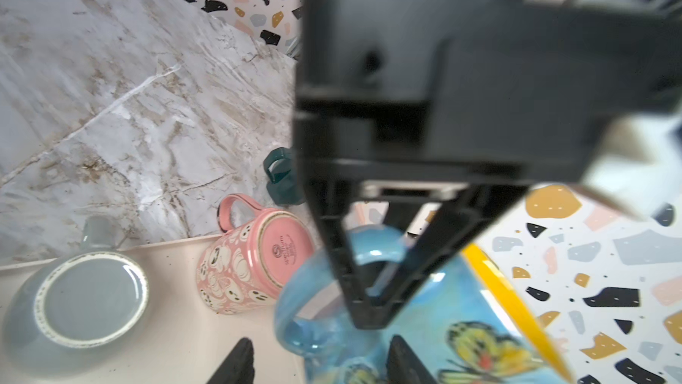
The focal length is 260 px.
If the pink mug at [247, 265] slid a bit rightward in the camera's view, would the room between it and the gripper become smaller or larger?

smaller

A robot must accept the correct claim about distance to the camera. Which does it accept: the blue butterfly mug at [477, 340] is nearer or the pink mug at [247, 265] is nearer?

the blue butterfly mug is nearer

If the gripper were lined up over the blue butterfly mug at [477, 340] but meant to reach the pink mug at [247, 265], which way should it shift in the image, left or right?

left

Which way does the blue butterfly mug at [477, 340] travel if it's shoved outward, away from the photo's middle, right or left?

right

